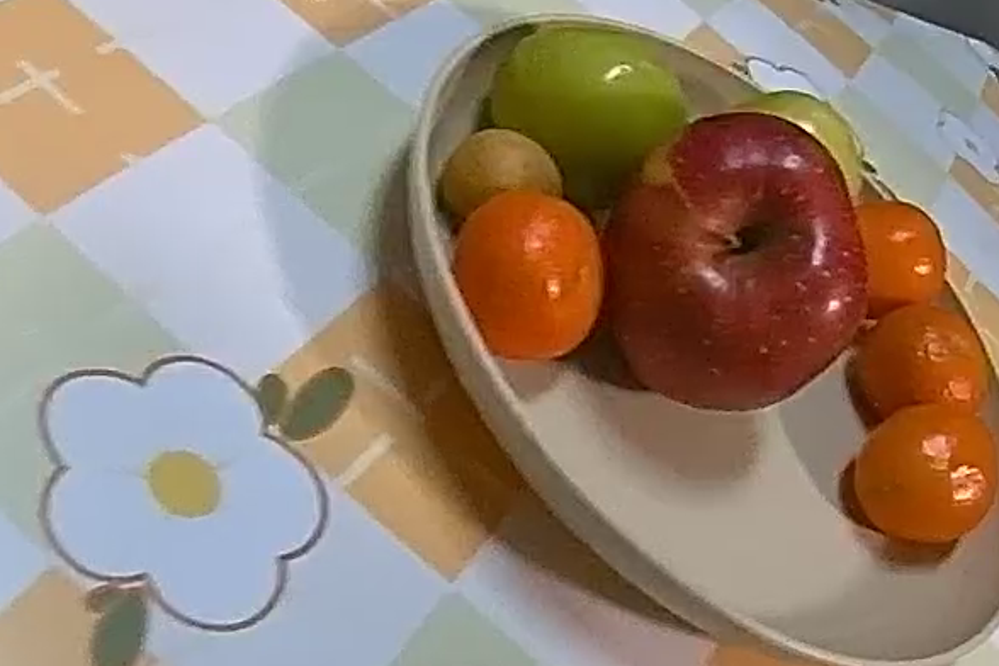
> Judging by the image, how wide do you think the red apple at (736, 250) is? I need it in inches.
It measures about 2.3 inches.
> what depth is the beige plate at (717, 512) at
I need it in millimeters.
Close to 295 millimeters.
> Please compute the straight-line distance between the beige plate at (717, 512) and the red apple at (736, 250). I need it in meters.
I get 0.064 meters.
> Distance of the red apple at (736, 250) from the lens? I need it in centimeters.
About 26.7 centimeters from the camera.
